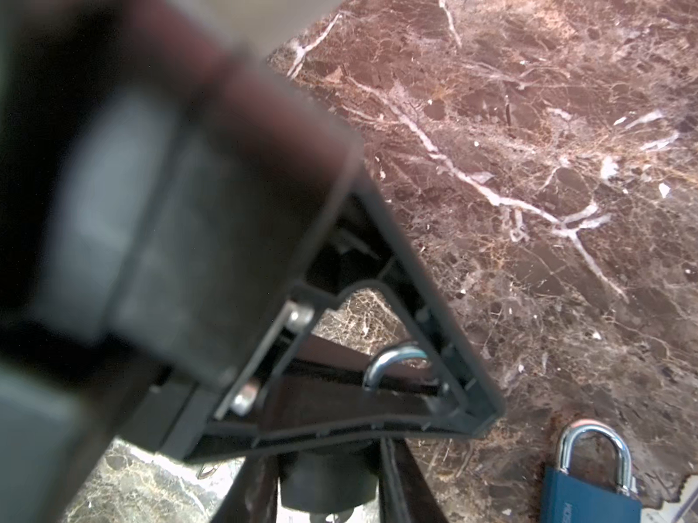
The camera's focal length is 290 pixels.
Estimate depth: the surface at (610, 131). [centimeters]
20.9 cm

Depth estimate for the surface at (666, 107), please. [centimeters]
21.0 cm

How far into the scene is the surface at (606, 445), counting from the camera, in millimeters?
162 mm

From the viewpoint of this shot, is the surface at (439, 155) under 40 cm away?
yes

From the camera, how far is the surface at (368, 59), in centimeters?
24.4 cm

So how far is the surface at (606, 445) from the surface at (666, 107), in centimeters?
20.1 cm

